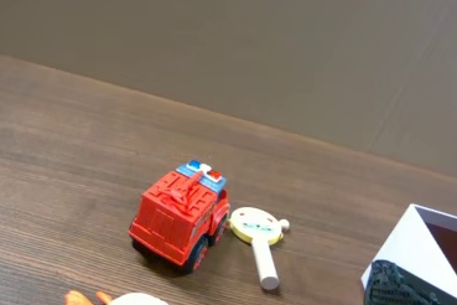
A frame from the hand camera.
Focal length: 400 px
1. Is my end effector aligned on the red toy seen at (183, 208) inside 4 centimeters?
no
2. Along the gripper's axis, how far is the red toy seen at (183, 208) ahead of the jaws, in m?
0.174 meters
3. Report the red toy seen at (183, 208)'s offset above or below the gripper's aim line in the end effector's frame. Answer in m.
down: 0.106 meters
